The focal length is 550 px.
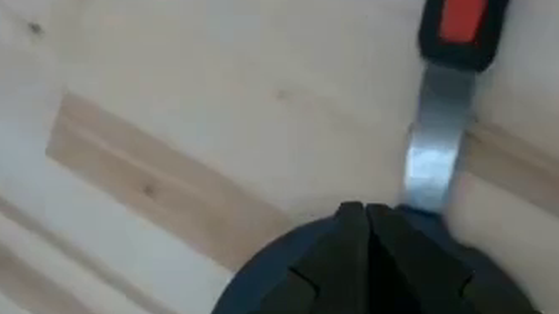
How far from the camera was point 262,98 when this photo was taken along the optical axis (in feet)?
0.749

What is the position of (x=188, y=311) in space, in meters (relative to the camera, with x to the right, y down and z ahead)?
(-0.042, 0.073, 0.265)

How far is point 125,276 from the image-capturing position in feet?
0.900

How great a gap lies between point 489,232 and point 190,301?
5.51 inches

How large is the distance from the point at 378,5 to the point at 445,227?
8.9 centimetres

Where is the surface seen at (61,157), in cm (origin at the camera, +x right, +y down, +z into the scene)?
(-10.6, 0.0, 27.4)

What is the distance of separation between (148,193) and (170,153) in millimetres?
24

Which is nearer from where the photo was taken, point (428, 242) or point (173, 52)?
point (428, 242)

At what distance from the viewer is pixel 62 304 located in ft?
0.962

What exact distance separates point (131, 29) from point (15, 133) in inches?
3.47

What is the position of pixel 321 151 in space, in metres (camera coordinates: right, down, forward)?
(0.017, -0.002, 0.223)

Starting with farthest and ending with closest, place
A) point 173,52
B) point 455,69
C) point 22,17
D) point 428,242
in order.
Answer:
point 22,17, point 173,52, point 455,69, point 428,242

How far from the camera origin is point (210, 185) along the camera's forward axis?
0.808 feet

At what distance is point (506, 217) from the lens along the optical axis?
0.659ft

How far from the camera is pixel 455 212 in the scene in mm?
208

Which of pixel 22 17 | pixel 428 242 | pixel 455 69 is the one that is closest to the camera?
pixel 428 242

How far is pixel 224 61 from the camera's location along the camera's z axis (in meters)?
0.231

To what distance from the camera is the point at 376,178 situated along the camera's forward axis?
217mm

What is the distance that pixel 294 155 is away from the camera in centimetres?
22.8

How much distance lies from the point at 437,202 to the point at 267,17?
0.099 metres

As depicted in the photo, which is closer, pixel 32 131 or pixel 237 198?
pixel 237 198

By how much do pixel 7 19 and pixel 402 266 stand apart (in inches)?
10.08

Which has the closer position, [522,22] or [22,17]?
[522,22]
